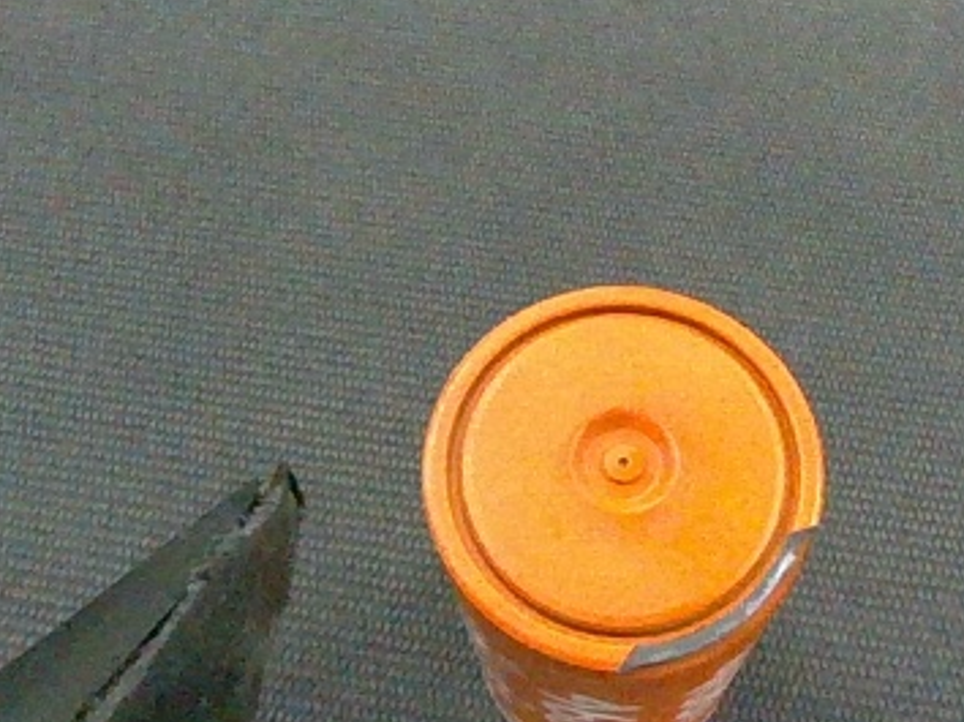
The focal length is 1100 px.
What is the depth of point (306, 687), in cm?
18.5
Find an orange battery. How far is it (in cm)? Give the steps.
Pixel: (622, 445)
Opposite edges: (455, 582), (821, 449)
Size in the image = √((821 − 455)² + (582 − 449)²) = 389 px
Actual size ≈ 4.3 cm
Depth = focal length × actual size ÷ size in the image = 1100 × 4.3 ÷ 389 = 12.2 cm
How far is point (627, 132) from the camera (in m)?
0.258
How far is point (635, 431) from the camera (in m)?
0.126
